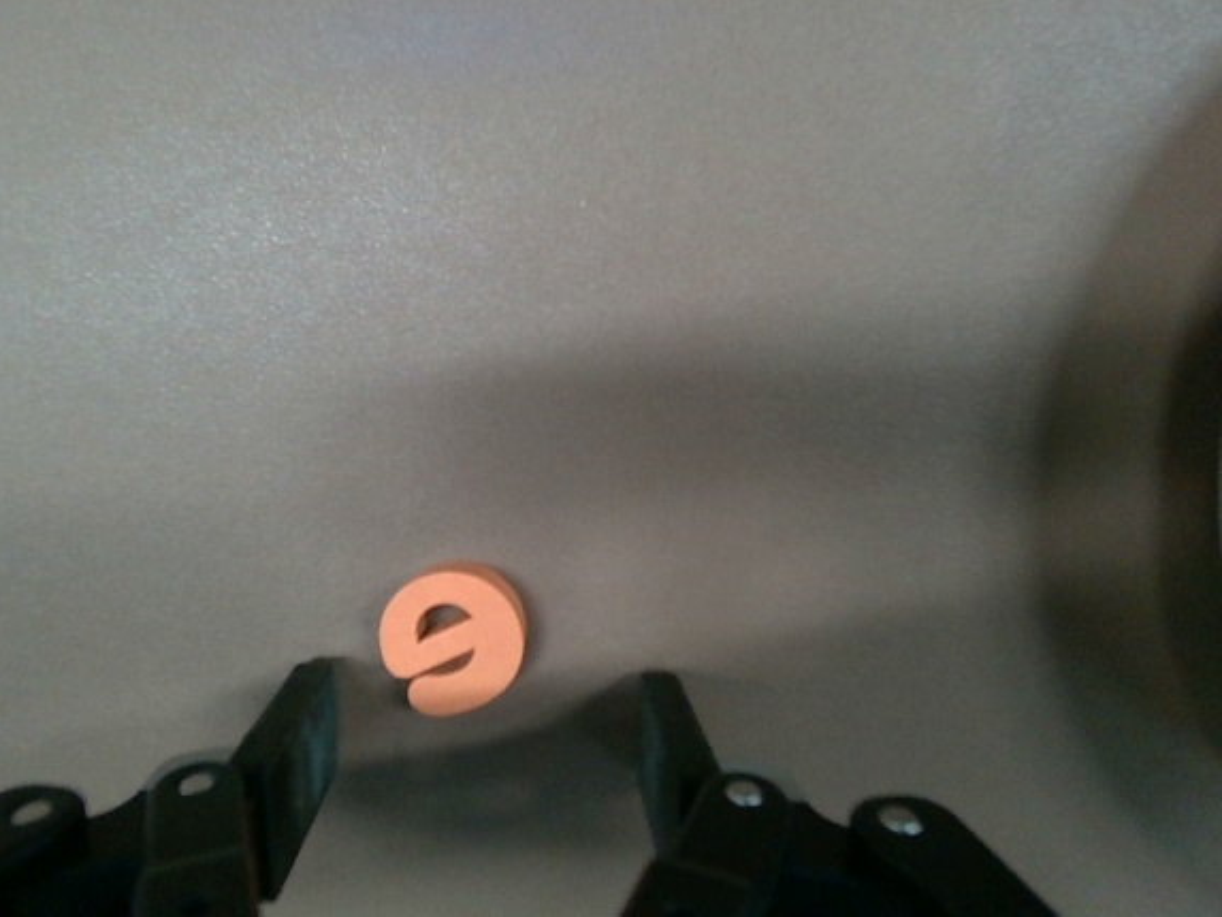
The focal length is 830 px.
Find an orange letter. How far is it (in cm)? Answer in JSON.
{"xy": [461, 662], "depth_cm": 14.6}
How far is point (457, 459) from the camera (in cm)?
14.8
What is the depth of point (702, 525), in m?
0.15
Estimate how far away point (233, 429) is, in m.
0.15
